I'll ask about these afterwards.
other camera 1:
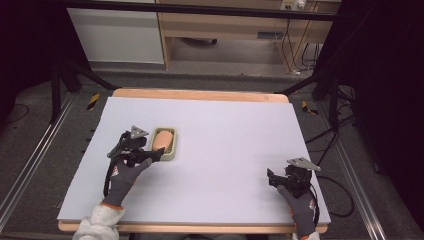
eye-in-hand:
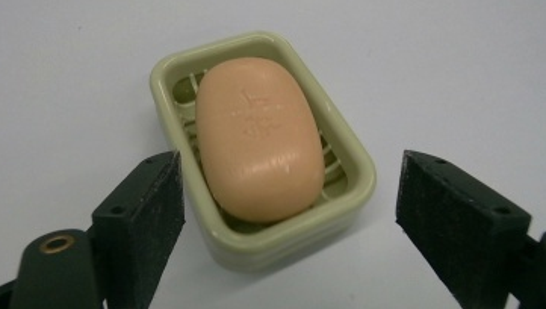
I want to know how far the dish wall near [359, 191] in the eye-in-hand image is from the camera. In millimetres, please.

151 mm

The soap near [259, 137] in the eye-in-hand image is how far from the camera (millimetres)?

146 mm

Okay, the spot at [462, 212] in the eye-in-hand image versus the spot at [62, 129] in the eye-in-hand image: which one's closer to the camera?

the spot at [462, 212] in the eye-in-hand image

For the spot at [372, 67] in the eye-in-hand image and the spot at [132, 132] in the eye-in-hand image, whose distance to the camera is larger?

the spot at [372, 67] in the eye-in-hand image

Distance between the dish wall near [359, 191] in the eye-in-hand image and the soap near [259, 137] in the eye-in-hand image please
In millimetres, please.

52 mm

